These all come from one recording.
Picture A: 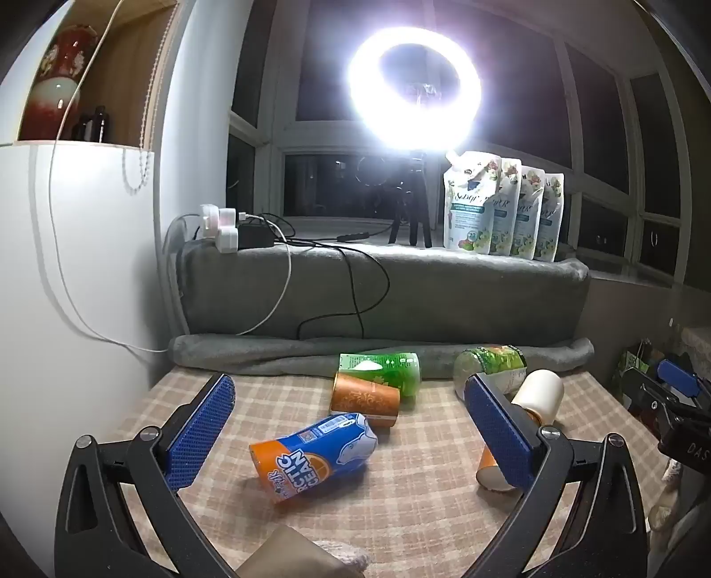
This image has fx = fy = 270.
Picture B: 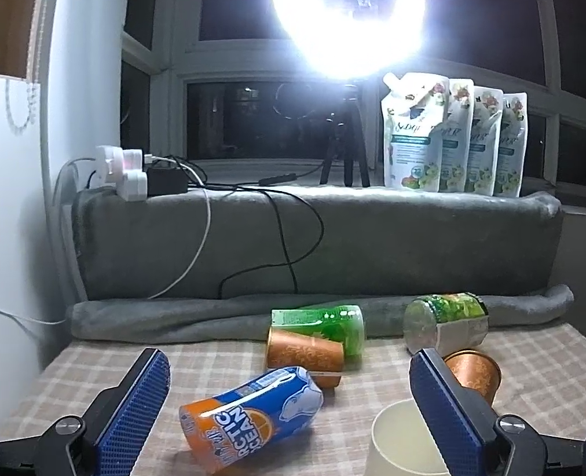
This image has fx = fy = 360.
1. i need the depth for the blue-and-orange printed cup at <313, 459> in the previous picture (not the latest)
214 mm
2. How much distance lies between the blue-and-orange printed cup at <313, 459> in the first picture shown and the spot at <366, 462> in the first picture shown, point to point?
85 mm
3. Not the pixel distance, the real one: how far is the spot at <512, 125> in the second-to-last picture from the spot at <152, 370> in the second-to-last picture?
1616 mm
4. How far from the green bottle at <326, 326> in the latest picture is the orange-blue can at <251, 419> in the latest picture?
179 mm
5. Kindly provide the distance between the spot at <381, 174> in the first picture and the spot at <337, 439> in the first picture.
1094 mm
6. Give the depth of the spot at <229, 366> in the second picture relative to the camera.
410 mm
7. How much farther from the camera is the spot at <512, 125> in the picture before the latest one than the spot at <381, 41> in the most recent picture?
448 mm
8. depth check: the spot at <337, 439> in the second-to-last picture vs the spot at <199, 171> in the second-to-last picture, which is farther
the spot at <199, 171> in the second-to-last picture
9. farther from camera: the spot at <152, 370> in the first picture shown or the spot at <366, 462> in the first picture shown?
the spot at <152, 370> in the first picture shown
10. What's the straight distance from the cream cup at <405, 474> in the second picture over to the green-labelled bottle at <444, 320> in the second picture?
258 mm
